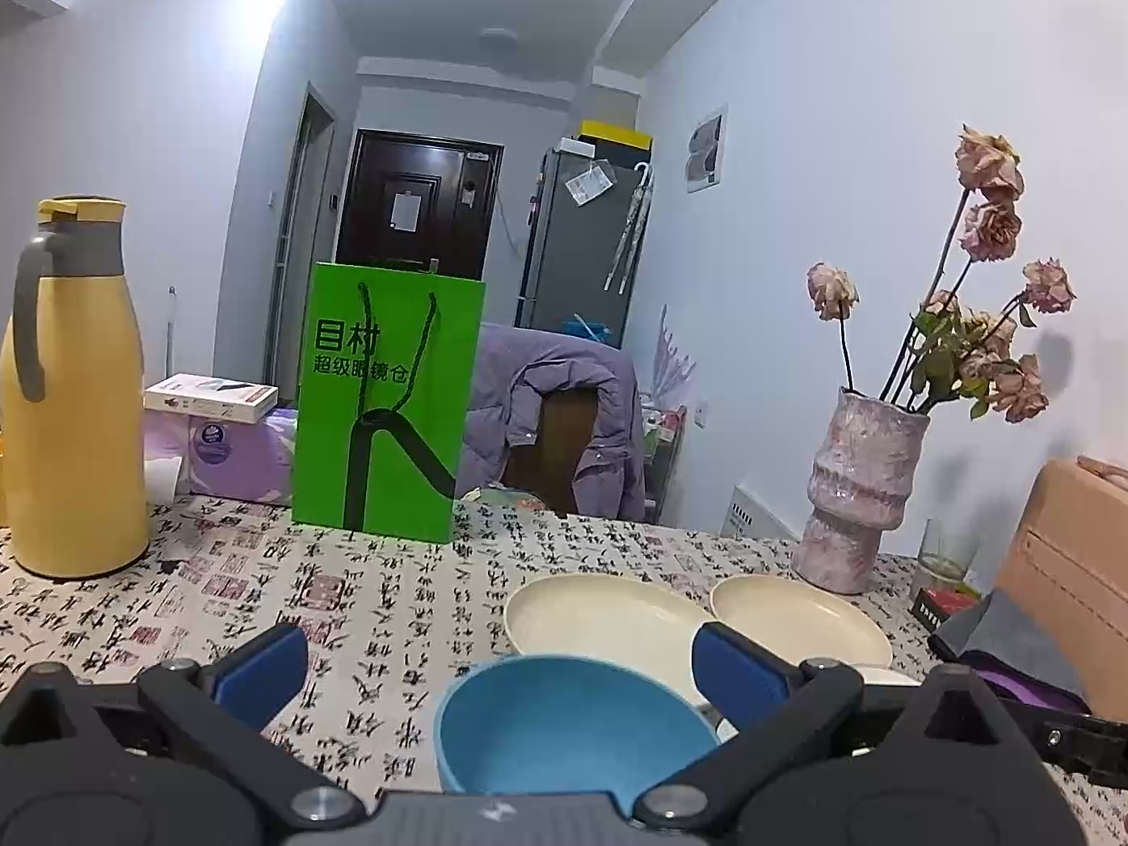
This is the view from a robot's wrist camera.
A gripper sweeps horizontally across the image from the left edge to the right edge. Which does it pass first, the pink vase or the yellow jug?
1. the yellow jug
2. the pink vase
1
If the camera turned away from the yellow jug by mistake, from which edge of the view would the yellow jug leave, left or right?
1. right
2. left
2
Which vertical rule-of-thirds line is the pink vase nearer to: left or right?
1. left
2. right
2
